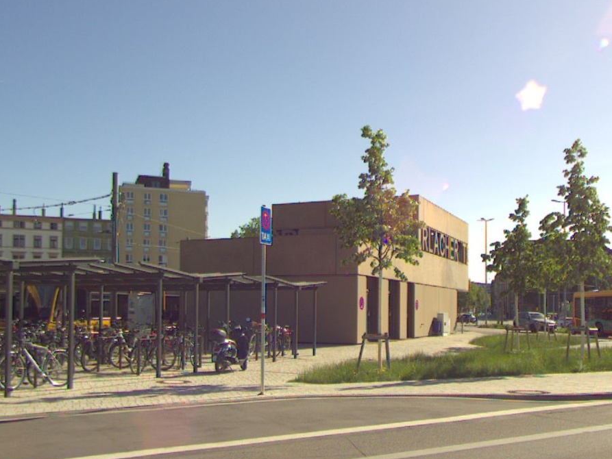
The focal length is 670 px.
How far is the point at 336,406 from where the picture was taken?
9.94m

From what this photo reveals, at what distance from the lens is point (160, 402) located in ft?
33.7

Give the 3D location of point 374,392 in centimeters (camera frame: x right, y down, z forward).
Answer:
(116, 265, 1118)

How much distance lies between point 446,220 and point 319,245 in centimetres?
1674

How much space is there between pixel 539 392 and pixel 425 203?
2830 centimetres

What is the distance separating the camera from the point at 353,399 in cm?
1051

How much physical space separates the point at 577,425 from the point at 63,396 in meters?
8.01

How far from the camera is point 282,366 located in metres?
18.1

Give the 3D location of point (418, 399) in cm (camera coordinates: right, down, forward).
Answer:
(181, 263, 1066)

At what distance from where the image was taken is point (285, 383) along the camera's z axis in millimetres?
13237

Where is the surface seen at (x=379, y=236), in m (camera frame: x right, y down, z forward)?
(1.71, 0.16, 15.71)

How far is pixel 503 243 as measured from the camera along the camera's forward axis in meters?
24.6

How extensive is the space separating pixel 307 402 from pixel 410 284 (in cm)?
2625

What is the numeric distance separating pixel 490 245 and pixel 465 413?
16.9 m

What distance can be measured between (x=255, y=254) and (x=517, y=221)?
11.6 meters

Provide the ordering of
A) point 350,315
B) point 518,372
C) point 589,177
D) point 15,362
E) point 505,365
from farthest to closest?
point 350,315 → point 589,177 → point 505,365 → point 518,372 → point 15,362

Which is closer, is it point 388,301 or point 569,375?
point 569,375

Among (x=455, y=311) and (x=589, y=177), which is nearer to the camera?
(x=589, y=177)

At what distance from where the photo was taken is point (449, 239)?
44.6 m

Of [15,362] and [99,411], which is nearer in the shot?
[99,411]

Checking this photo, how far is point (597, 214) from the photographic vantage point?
18658 mm

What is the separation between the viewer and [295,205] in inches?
1578

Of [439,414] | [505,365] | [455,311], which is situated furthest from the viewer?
[455,311]
